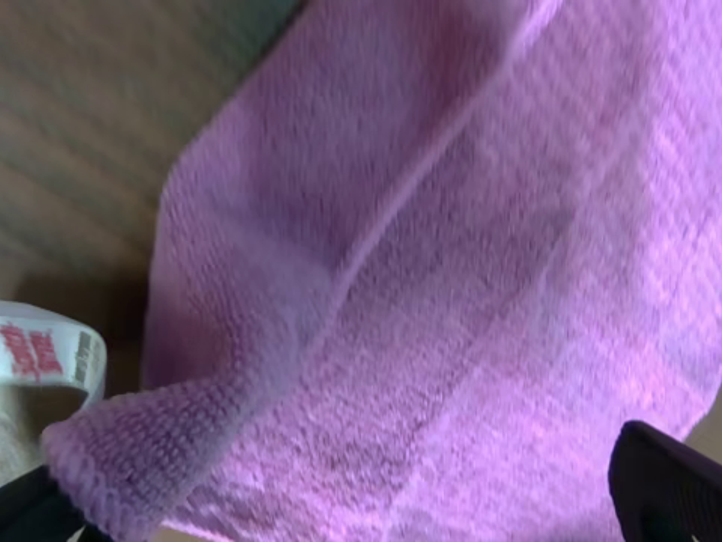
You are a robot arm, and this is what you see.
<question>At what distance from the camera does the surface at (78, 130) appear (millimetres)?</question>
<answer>About 97 mm.</answer>
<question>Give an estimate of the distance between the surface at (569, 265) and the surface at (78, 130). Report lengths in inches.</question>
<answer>About 5.9 in.</answer>
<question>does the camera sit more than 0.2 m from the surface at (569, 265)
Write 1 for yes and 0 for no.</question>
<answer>0</answer>
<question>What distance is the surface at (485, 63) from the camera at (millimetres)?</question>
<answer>About 131 mm.</answer>
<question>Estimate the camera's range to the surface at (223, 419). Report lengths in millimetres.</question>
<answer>About 93 mm.</answer>
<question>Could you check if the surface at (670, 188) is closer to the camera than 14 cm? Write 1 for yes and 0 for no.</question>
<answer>0</answer>
